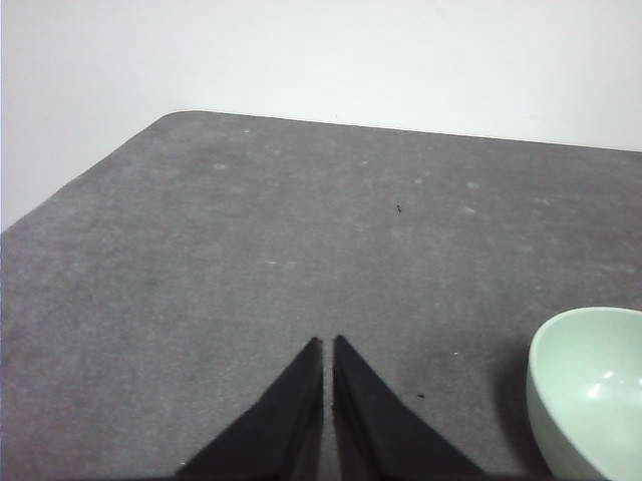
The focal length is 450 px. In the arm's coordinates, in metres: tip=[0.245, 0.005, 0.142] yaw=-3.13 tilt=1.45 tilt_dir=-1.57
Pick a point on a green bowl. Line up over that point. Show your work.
Green bowl: at (585, 356)
Going straight down, the gripper lands: below the picture
Offset right in the picture: about 0.156 m
Offset up in the picture: about 0.111 m
Picture right, in the arm's axes = (cos(yaw), sin(yaw)) = (cos(-3.13), sin(-3.13)) = (-1.000, -0.012)
Picture up, in the arm's axes = (-sin(yaw), cos(yaw)) = (0.012, -1.000)
Move = offset right * picture right + offset up * picture up = 0.156 * (-1.000, -0.012) + 0.111 * (0.012, -1.000) = (-0.155, -0.113) m
New position = tip + move = (0.245, 0.005) + (-0.155, -0.113) = (0.090, -0.108) m
Length of the move = sqrt((-0.155)^2 + (-0.113)^2) = 0.192 m
Already lined up (within 0.02 m)? 0.192 >= 0.02, so no
